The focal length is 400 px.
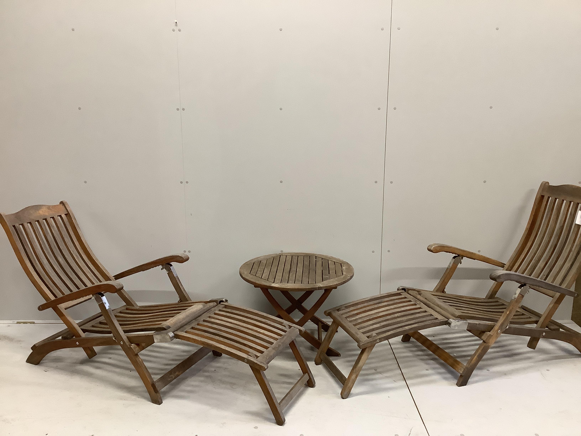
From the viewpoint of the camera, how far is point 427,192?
3.16 meters

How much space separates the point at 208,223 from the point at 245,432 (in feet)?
5.33

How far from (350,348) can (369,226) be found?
95cm

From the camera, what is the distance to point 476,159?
10.3 feet

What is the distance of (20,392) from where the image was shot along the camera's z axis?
94.5 inches

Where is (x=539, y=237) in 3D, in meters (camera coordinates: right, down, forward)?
(1.84, 0.14, 2.96)

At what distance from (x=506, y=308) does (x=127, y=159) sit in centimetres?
293

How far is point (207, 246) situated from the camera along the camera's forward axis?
10.6 feet

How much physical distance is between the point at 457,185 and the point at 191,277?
226 cm

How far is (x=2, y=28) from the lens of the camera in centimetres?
301

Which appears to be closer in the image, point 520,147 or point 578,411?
point 578,411

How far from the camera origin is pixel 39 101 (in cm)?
310

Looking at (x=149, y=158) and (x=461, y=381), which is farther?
(x=149, y=158)

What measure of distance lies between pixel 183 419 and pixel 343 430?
862 mm

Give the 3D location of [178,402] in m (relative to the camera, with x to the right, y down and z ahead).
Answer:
(-0.65, 1.07, 2.32)

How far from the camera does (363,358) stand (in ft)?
7.54

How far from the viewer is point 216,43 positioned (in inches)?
117

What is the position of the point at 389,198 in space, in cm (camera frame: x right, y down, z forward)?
(78, -15, 317)

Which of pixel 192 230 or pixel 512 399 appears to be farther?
pixel 192 230

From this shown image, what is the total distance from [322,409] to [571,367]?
1.73 m

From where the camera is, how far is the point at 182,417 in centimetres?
219
